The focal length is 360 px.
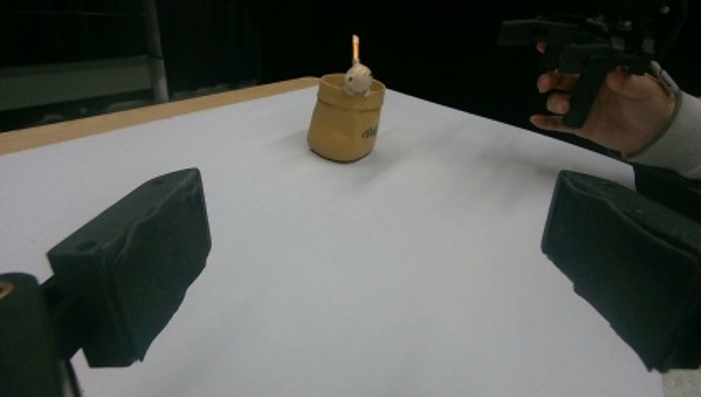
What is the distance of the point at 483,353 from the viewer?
0.212 m

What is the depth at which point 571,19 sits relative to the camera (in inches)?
15.15

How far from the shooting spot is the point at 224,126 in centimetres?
44.0

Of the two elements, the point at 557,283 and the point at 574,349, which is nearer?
the point at 574,349

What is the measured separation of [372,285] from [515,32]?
0.324m

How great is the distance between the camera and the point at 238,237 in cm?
27.1

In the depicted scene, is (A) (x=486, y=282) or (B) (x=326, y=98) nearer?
(A) (x=486, y=282)

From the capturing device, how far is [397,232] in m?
0.304

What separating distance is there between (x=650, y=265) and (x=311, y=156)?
35.6cm

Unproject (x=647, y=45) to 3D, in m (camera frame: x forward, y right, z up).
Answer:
(0.322, 0.268, 0.139)

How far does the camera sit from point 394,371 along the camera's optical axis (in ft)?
0.638

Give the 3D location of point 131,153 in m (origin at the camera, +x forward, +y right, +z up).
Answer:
(0.353, -0.217, 0.045)

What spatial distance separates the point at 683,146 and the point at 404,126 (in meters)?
0.317

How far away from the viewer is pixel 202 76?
249.6cm

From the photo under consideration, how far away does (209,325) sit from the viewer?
0.203 metres

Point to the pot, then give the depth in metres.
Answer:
[344, 118], 0.373 metres

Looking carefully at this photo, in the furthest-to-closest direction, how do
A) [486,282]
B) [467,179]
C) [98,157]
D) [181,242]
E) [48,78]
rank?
[48,78] → [467,179] → [98,157] → [486,282] → [181,242]

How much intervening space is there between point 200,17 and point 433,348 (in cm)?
266.7
